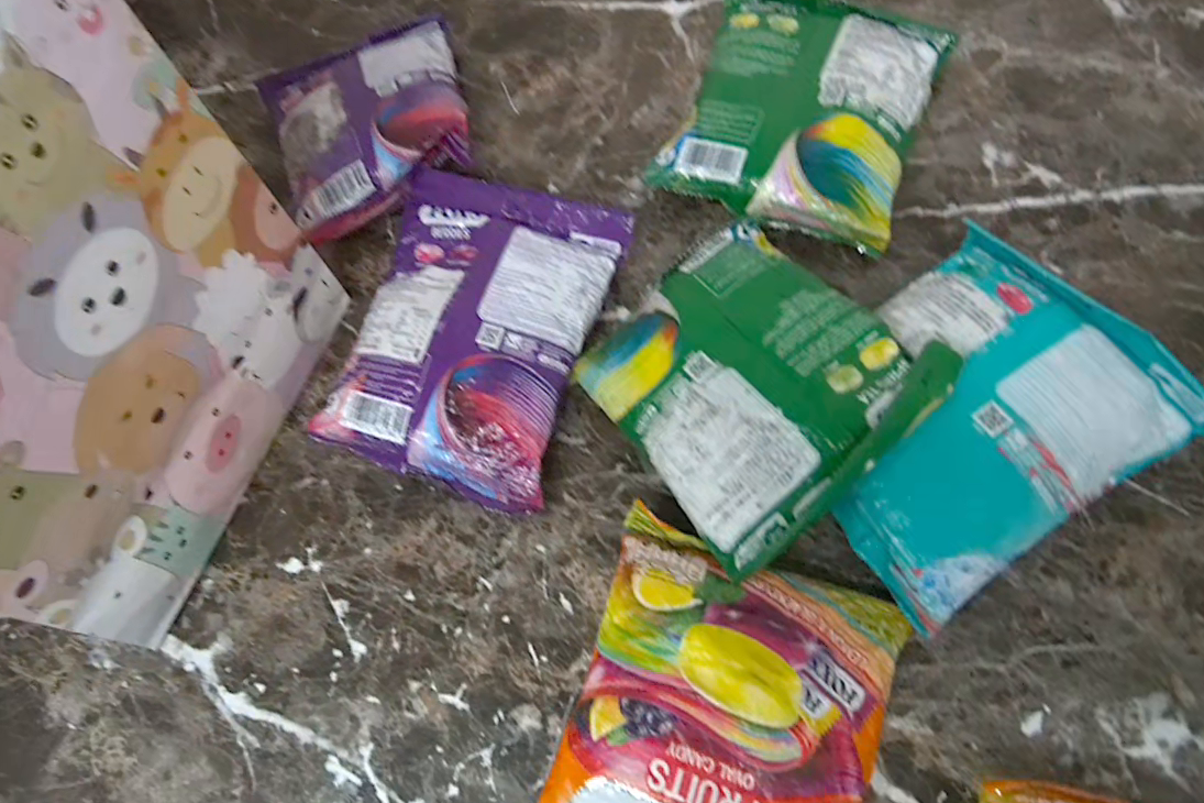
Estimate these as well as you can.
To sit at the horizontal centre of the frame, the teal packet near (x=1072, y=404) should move left.
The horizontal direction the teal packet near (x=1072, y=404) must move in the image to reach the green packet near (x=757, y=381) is left.
